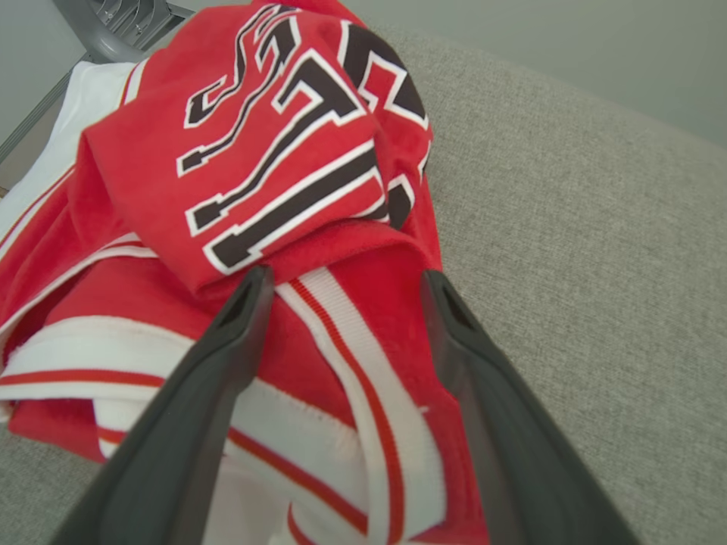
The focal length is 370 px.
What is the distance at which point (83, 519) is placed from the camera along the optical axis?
0.159 ft

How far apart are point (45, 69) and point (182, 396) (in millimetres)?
618

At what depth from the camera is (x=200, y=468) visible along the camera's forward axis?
64 mm

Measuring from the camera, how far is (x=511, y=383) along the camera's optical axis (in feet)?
0.25

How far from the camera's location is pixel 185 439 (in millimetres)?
63

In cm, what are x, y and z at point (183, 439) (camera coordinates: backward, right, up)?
(-6.3, -3.2, -3.0)

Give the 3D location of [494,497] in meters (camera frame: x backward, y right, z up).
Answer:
(-0.068, 0.023, -0.041)

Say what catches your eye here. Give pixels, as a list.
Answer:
- crumpled red jersey (276, 151)

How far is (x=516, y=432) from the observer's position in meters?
0.07

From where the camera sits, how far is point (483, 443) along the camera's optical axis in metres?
0.07

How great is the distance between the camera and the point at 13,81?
0.40 meters

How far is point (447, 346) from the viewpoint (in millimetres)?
89
